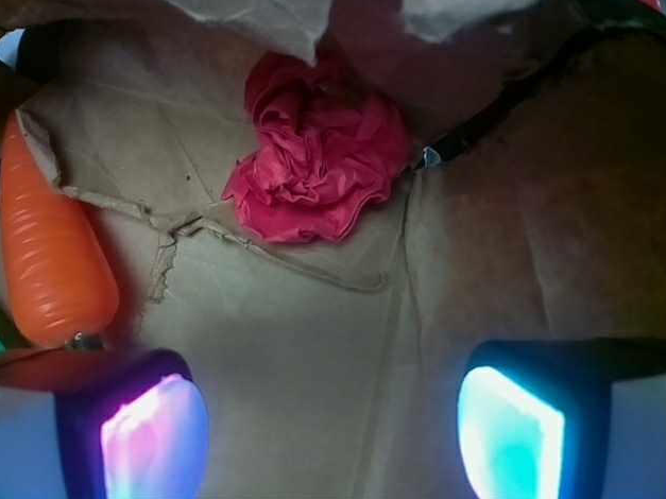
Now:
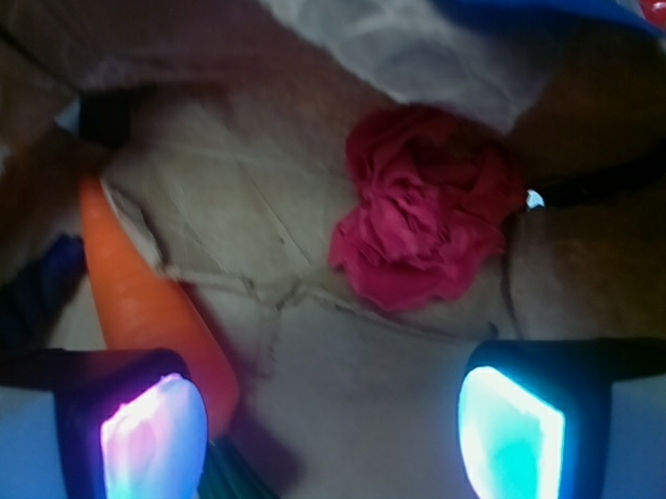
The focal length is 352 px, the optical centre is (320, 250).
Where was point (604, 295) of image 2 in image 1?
[481, 248]
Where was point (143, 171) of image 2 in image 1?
[65, 103]
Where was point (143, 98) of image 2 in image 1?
[72, 37]
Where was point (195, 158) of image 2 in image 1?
[116, 96]
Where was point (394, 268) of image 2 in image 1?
[280, 205]
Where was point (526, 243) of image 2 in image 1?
[422, 199]
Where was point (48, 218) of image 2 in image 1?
out of view
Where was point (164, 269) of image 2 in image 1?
[60, 186]
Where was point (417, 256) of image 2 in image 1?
[287, 189]
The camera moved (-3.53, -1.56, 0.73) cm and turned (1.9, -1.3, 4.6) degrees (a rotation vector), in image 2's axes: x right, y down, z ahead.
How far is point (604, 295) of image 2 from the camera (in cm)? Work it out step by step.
Match in image 1: (481, 248)
Lens distortion: too large to triangulate
Depth by eye ~ 10.5 cm
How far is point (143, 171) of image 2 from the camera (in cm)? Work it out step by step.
Match in image 1: (65, 103)
Lens distortion: too large to triangulate
Depth by eye ~ 12.0 cm
